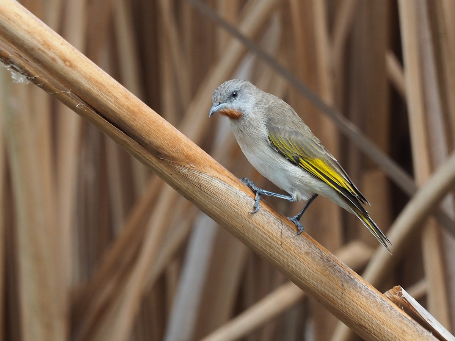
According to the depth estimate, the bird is 34 centimetres from the camera.
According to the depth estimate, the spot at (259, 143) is 34 centimetres from the camera.
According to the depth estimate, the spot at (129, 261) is 44 centimetres from the camera.
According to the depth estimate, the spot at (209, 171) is 26 centimetres from the camera.
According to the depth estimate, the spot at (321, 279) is 27 centimetres from the camera.
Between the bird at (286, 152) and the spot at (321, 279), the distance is 8 centimetres.
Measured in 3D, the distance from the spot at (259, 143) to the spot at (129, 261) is 14 centimetres.
